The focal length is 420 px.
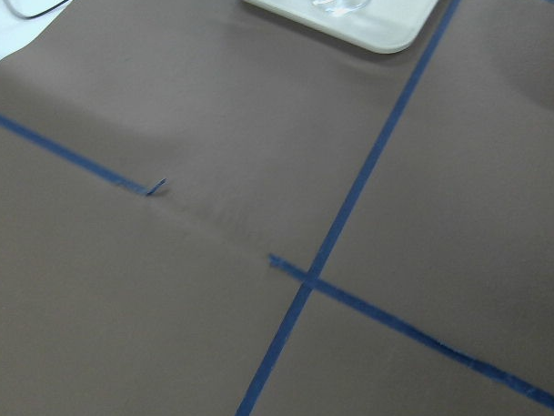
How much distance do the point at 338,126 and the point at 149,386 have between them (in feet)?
0.916

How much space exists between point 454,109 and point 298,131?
153 millimetres

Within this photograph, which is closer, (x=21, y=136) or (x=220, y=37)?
(x=21, y=136)

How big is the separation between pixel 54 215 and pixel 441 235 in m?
0.343

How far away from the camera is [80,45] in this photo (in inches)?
18.54

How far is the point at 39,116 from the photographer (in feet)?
1.419

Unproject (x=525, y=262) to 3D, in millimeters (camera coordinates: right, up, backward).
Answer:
(205, -45, -347)

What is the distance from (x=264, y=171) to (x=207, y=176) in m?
0.053

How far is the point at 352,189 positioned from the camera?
15.07 inches

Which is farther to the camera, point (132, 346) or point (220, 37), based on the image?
point (220, 37)

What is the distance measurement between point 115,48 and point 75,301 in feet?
0.912

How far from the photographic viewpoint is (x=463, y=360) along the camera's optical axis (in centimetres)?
31.9

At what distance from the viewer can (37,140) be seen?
420 millimetres

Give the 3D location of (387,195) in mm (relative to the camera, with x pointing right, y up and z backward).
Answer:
(98, 11, -378)

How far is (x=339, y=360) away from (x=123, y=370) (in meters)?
0.166

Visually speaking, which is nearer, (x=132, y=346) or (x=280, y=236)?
(x=132, y=346)

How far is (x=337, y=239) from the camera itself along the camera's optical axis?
36.4 centimetres

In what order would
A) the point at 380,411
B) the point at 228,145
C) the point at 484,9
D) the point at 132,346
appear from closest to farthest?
the point at 380,411
the point at 132,346
the point at 228,145
the point at 484,9

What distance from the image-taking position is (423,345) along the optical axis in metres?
0.325

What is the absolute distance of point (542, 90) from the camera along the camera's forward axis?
0.415 meters

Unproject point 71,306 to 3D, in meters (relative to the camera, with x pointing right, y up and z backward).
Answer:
(-0.169, -0.081, -0.347)

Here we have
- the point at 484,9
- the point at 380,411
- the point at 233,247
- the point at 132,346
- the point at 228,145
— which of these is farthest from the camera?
the point at 484,9

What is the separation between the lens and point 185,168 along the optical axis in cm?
39.8
